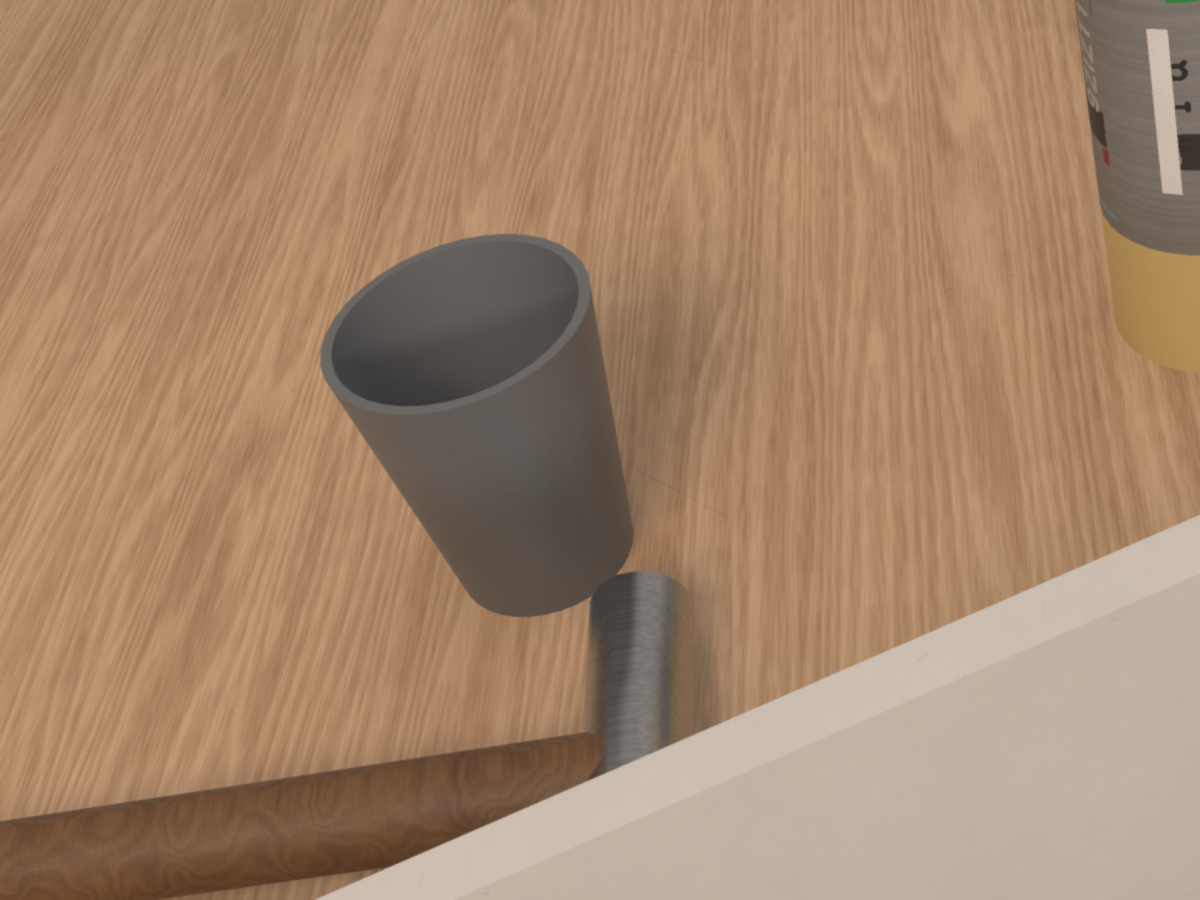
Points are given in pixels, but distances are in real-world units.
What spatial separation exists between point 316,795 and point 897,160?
0.299 meters

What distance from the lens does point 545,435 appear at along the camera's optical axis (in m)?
0.476

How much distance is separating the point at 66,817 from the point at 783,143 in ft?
1.085

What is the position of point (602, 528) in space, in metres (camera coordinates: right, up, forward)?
(0.001, -0.021, 0.510)

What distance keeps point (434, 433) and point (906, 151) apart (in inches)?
9.47

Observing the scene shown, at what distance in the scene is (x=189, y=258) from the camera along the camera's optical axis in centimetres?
71.0

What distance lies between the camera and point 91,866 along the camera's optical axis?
466 mm

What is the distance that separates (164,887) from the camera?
466 mm

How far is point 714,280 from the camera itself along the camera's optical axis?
0.612m

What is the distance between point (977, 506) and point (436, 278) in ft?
0.507

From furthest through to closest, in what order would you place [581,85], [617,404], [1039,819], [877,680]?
[581,85] → [617,404] → [1039,819] → [877,680]

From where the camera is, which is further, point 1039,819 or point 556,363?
point 556,363

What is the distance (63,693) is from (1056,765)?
318 millimetres

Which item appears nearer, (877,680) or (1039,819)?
(877,680)

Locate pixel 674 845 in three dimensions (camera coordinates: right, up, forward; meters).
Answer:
(0.012, -0.063, 0.311)

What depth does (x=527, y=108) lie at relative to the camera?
0.725 meters

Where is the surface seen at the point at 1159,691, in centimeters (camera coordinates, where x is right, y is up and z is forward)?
(9.4, -4.0, 32.5)

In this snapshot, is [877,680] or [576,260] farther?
[576,260]

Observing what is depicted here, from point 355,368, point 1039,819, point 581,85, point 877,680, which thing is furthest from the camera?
point 581,85

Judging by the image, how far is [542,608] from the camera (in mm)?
518

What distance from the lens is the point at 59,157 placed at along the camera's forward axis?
31.44 inches

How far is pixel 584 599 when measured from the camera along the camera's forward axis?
520mm

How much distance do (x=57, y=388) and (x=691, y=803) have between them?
16.59 inches
